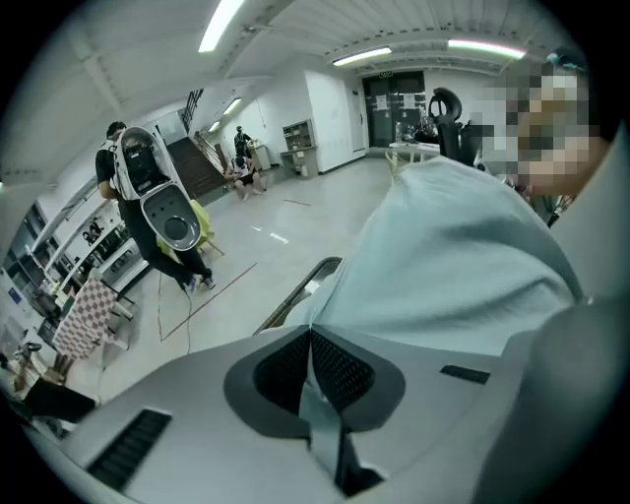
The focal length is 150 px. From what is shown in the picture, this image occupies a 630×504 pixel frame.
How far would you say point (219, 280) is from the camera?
1.373 metres

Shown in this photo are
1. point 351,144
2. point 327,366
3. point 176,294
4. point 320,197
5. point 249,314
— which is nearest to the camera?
point 327,366

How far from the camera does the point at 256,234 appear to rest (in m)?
1.866

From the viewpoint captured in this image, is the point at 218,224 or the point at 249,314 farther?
the point at 218,224

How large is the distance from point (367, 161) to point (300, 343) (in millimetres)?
4902

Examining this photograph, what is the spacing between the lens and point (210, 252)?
179.5 centimetres

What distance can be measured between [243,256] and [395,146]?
207.6 cm

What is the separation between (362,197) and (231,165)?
284.7 centimetres

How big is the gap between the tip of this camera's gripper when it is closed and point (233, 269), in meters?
1.581

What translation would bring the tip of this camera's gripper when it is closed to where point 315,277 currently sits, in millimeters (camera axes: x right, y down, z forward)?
(1, 7, 252)

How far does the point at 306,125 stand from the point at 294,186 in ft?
4.685

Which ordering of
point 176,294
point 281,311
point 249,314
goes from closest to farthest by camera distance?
1. point 281,311
2. point 249,314
3. point 176,294

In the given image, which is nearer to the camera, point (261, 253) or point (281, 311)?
point (281, 311)

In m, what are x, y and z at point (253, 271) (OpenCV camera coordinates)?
(-0.567, 0.181, 1.381)

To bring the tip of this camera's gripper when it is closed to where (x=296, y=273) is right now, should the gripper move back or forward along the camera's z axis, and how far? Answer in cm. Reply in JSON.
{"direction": "forward", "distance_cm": 115.9}

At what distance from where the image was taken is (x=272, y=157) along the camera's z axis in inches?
156.66

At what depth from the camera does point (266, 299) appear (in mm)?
1120

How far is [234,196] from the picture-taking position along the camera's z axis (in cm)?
303.7

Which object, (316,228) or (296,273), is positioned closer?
(296,273)

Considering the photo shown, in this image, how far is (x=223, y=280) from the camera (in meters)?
1.364

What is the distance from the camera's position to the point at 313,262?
1.323 metres

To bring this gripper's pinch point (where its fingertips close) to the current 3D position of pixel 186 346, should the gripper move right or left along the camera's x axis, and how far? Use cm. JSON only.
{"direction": "left", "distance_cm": 103.8}

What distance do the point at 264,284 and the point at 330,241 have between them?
0.756m

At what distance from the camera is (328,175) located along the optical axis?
3251mm

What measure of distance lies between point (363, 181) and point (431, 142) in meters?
1.374

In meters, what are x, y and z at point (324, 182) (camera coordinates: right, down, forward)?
(0.257, -1.449, 2.890)

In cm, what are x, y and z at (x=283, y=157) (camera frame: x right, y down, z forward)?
(-75.0, -249.1, 343.4)
